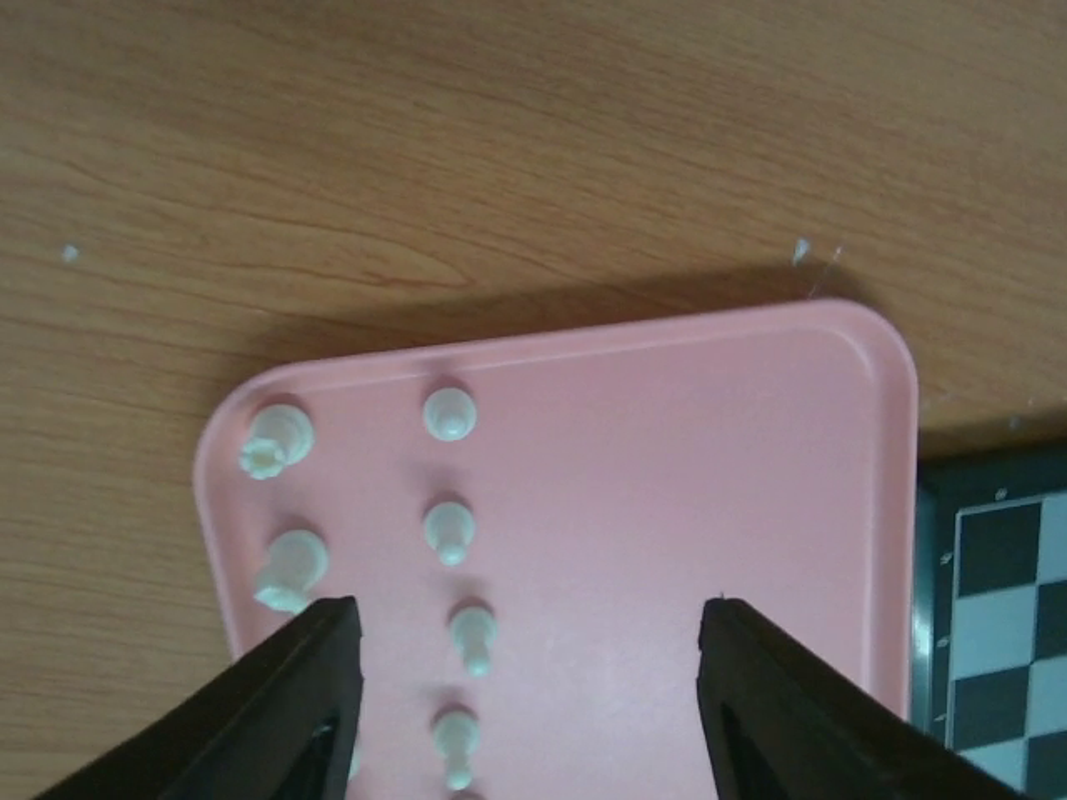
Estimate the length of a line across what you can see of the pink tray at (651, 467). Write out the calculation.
Physical size ≈ 22.0 cm
Opposite edges: (223, 613), (910, 531)
Size in the image = sqrt((910 - 223)^2 + (613 - 531)^2) = 692 px
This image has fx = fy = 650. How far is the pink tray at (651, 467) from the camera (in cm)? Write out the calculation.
Depth = focal length * physical size / size in the image = 650 * 22.0 / 692 = 20.7 cm
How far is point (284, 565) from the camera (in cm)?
18.1
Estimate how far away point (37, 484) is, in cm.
18.5
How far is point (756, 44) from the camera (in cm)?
19.1
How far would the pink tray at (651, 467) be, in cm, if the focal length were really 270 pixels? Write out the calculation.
Depth = focal length * physical size / size in the image = 270 * 22.0 / 692 = 8.6 cm
